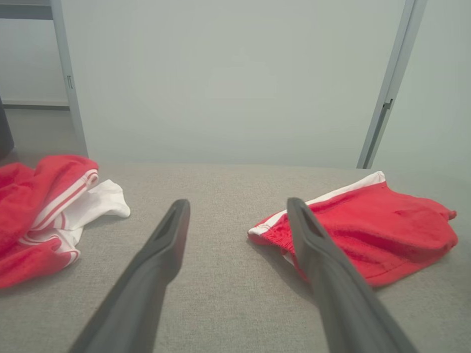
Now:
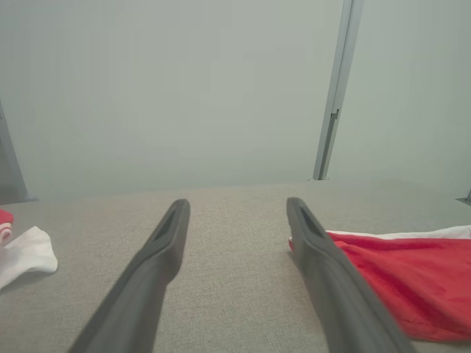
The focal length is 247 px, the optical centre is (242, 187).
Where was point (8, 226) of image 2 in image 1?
[96, 172]
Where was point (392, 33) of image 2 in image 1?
[460, 20]
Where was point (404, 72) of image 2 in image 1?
[469, 63]
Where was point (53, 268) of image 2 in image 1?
[127, 213]
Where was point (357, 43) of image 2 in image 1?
[420, 28]
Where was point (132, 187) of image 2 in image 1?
[181, 160]
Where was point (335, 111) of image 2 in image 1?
[388, 101]
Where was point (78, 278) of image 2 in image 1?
[147, 224]
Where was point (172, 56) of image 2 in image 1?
[229, 36]
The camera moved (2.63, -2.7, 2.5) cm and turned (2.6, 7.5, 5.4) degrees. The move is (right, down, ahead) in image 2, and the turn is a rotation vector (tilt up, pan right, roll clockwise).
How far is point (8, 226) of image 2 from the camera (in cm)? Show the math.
Match in image 1: (96, 172)
Lens distortion: too large to triangulate
Estimated depth ≈ 23.8 cm
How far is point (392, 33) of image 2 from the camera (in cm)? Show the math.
Match in image 1: (460, 20)
Lens distortion: too large to triangulate
Estimated depth ≈ 77.9 cm
